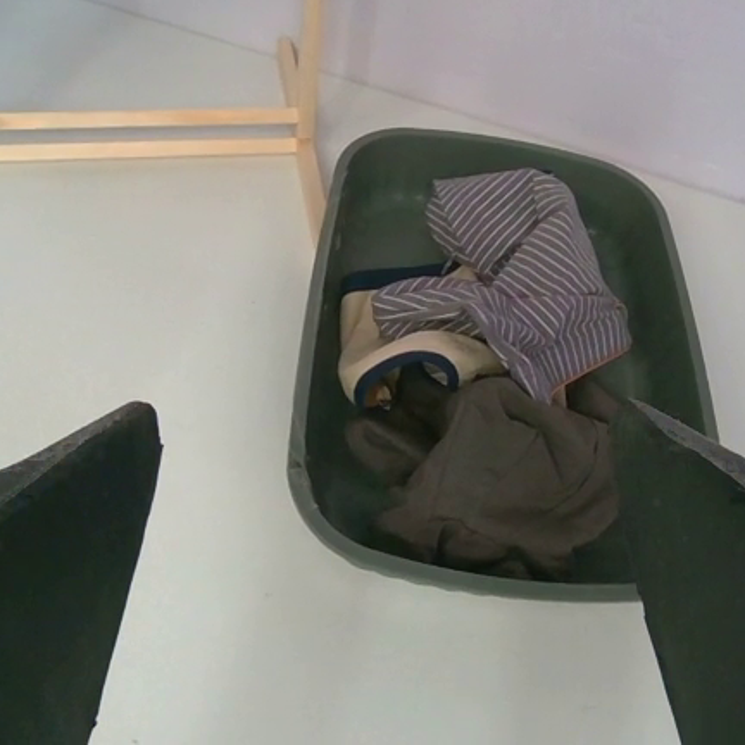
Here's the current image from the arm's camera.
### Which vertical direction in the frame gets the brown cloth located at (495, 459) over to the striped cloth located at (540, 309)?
Up

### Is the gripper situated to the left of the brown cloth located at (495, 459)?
Yes

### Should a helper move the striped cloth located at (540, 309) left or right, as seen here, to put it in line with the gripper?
Left

